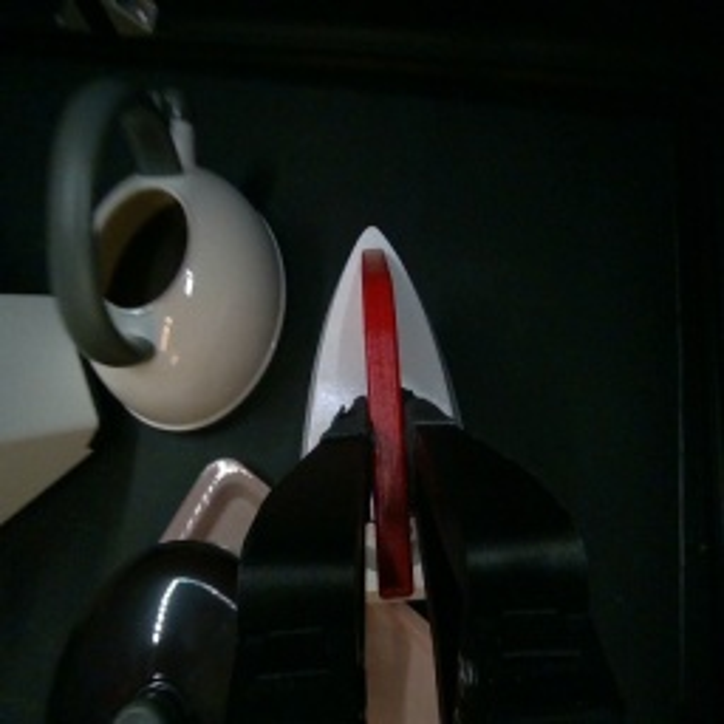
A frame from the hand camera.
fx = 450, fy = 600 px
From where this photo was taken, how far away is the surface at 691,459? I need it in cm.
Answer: 24 centimetres
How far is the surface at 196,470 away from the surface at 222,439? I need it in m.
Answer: 0.02 metres
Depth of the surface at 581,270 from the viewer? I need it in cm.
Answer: 26 centimetres
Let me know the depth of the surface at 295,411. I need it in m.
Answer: 0.26 metres
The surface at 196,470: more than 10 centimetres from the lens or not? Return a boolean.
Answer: True
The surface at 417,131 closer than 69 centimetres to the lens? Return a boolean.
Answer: True
